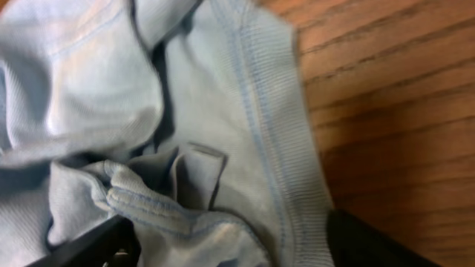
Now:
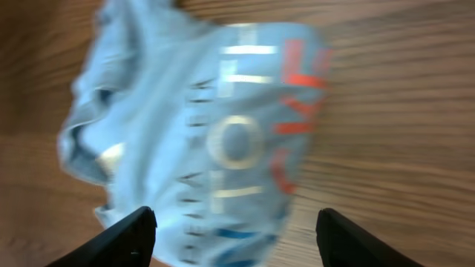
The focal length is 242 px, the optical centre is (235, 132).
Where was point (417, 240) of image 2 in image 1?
out of view
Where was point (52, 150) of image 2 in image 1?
out of view
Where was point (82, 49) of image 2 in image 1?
out of view
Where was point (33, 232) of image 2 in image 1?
out of view
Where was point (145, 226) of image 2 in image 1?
on the gripper
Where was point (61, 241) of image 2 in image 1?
out of view
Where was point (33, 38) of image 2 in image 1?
out of view
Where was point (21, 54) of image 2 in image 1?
out of view
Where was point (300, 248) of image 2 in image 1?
out of view
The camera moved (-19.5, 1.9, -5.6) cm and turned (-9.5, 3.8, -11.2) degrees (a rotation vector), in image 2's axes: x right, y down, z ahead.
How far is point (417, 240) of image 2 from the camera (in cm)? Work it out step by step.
Same point in image 1: out of view, so can't triangulate
Depth ≈ 20.2 cm
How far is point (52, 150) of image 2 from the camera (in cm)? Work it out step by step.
Same point in image 1: out of view, so can't triangulate
Depth ≈ 30.1 cm
